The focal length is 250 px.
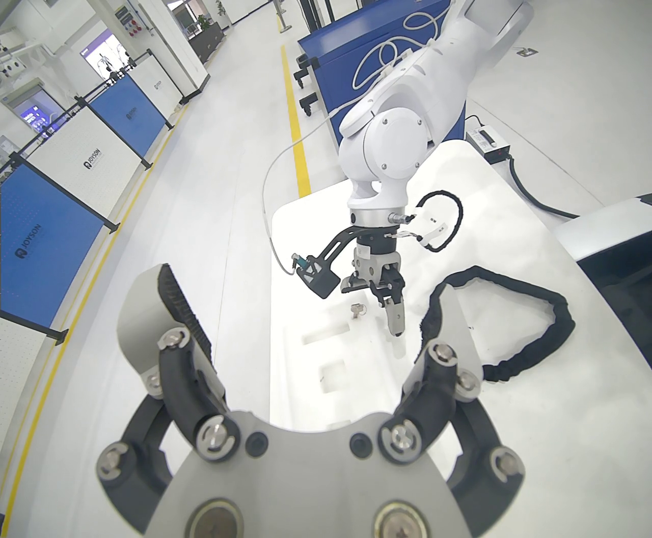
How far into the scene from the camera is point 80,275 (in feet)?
8.201

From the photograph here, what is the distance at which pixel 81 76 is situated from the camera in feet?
12.811

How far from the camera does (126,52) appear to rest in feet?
13.522

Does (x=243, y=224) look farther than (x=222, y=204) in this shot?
No

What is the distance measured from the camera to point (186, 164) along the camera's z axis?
3.105 m

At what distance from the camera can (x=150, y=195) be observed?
121.02 inches

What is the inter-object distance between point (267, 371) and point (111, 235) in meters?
2.988

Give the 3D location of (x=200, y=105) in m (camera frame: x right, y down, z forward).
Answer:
(-2.163, -3.249, 4.564)

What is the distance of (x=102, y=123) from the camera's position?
10.126ft

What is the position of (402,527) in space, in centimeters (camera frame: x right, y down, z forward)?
(1.8, 4.9, 4.4)

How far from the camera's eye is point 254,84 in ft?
12.714

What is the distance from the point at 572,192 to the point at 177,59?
21.003 ft

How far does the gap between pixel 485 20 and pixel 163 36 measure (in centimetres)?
642.0

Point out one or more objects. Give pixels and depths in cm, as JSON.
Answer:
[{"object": "blue wheeled cabinet", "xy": [329, 65], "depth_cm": 91.0}, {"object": "white counter", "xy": [510, 230], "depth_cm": 46.9}]

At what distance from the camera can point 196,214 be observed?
2291 millimetres

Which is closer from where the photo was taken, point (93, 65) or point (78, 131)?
point (78, 131)

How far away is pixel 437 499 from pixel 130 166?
4561 mm
